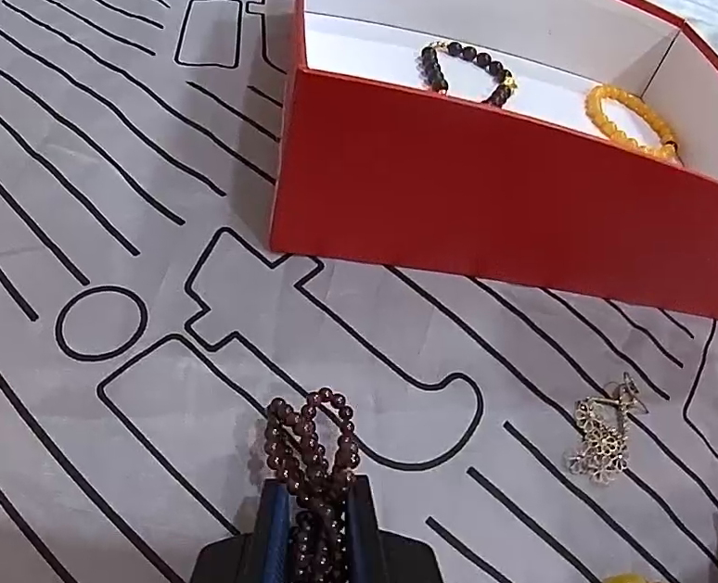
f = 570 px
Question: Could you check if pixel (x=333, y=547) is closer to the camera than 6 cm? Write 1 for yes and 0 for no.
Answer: 0

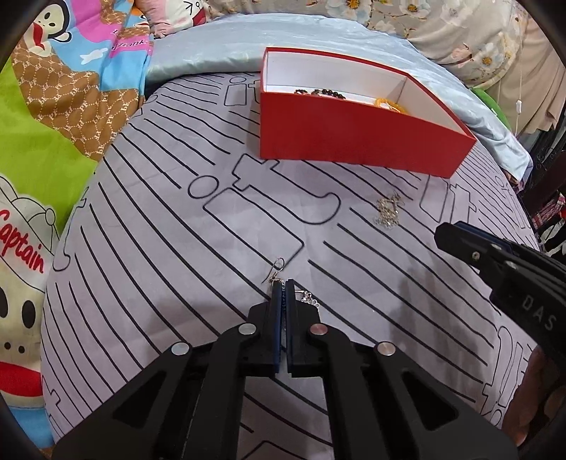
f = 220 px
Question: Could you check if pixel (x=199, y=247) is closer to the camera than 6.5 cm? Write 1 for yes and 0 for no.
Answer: 0

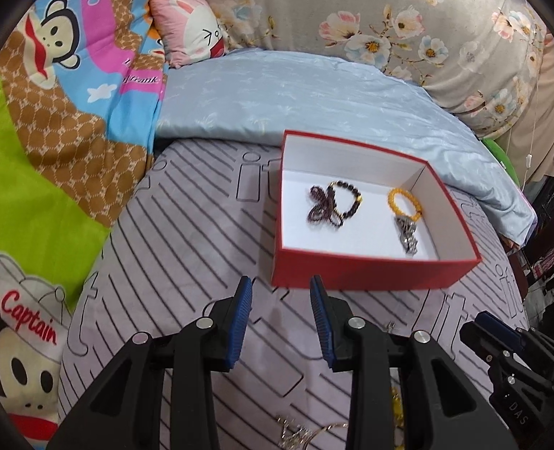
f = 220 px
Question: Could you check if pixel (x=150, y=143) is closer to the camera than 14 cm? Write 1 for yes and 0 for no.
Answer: 0

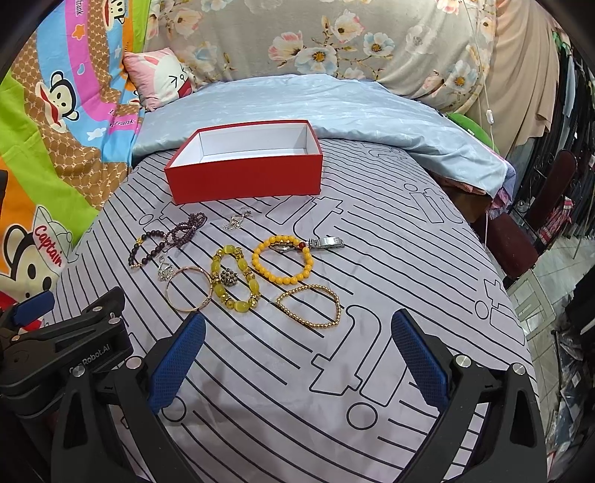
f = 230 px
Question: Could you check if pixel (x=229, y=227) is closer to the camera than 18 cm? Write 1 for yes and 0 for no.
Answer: 0

